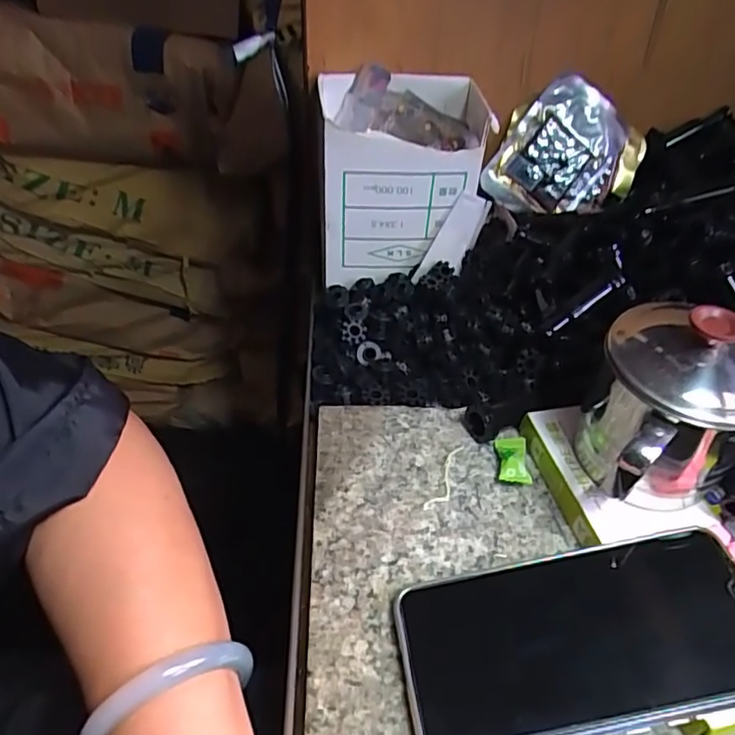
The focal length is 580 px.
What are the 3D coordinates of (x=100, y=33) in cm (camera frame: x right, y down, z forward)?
(-36.0, -45.0, 77.6)

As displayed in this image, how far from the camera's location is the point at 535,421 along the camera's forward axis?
35.4 centimetres

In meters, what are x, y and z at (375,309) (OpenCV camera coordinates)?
(0.006, -0.045, 0.446)

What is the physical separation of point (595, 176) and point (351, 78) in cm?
21.5

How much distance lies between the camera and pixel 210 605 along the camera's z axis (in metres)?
0.262

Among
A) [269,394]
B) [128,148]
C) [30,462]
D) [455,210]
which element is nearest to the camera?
[30,462]

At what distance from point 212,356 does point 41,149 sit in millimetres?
501

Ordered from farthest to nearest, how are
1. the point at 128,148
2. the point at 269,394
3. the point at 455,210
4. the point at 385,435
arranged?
the point at 269,394
the point at 128,148
the point at 455,210
the point at 385,435

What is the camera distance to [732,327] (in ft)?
0.866

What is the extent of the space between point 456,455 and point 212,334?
95.0 cm

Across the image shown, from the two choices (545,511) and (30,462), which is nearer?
(30,462)

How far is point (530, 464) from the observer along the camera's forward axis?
352 millimetres

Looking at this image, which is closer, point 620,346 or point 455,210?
point 620,346

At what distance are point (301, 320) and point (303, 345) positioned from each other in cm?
9.9

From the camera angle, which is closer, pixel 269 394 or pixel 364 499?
pixel 364 499

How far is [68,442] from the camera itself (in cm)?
25.8

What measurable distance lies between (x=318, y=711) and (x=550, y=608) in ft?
0.369

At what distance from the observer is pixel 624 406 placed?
309 millimetres

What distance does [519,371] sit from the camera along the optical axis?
39.5 centimetres

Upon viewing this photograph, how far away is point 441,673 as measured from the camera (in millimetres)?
252

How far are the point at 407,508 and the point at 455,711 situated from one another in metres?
0.108

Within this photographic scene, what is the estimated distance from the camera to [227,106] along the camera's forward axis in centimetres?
81.9

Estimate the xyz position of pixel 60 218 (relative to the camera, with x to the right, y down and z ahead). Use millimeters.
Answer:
(-531, -258, 996)
